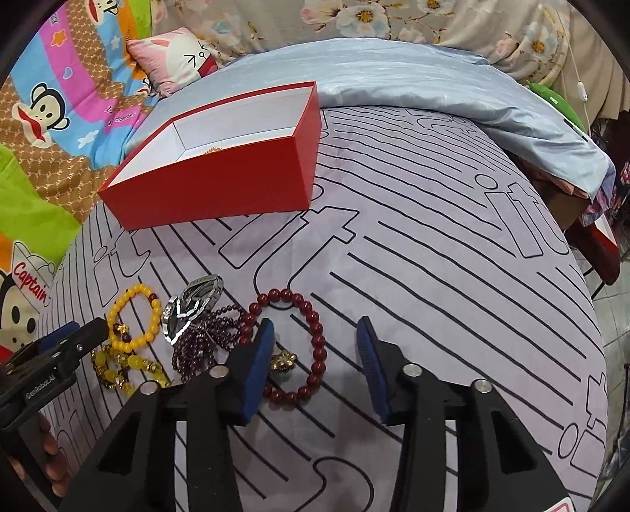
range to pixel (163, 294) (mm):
167
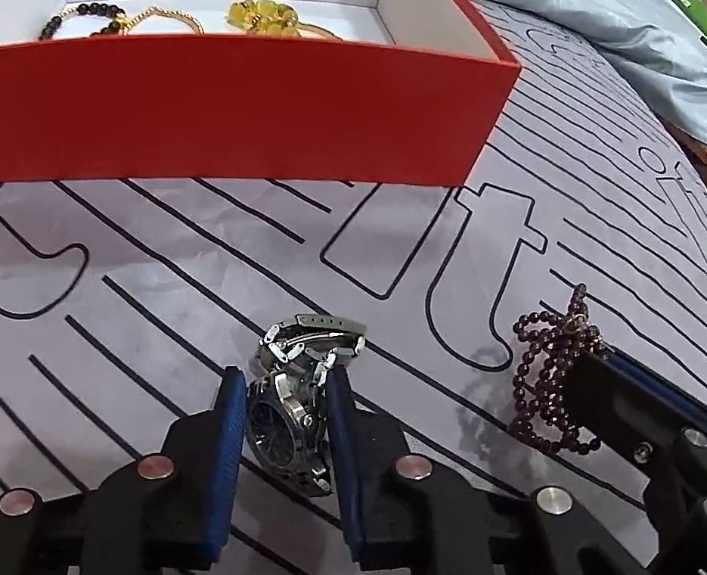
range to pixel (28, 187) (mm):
151
